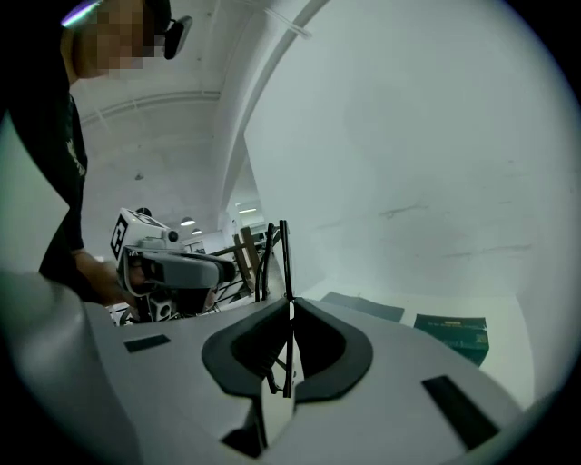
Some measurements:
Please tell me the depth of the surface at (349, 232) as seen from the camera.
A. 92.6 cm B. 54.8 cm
B
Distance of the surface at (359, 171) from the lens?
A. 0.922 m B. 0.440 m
B
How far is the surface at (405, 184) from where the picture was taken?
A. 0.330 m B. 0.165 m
A
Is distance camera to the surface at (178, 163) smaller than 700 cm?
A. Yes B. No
A
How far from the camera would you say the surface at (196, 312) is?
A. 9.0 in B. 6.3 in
B
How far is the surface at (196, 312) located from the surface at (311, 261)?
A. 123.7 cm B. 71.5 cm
B
